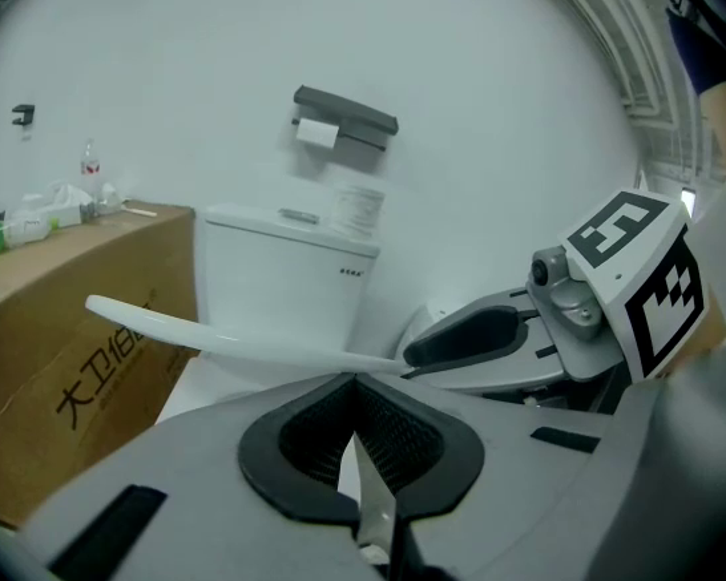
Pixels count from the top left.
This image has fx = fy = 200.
Prompt: Check which of the spot at (507, 129) and the paper-roll holder near (342, 116) is farther from the camera.
Response: The spot at (507, 129).

Prompt: depth check: the spot at (238, 214) beyond the spot at (186, 134)? Yes or no?
Response: No.

Prompt: Is the spot at (362, 339) more in the foreground than the spot at (521, 345)? Yes or no?
Response: No.

Prompt: the spot at (438, 338) further than 30 cm from cam
Yes or no?
Response: No.

Prompt: how far away is the spot at (390, 217) from the camera in this shot
[cm]
Response: 64.3 cm.

Prompt: Can you measure the paper-roll holder near (342, 116) to the spot at (521, 345)? [cm]
Response: 58.5 cm.

